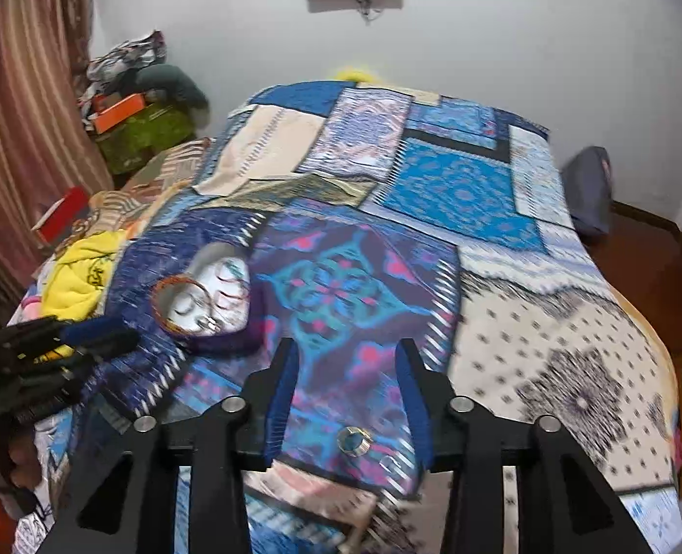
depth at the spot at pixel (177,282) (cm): 24.4
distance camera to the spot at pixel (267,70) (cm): 121.1
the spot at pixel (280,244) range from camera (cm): 28.5
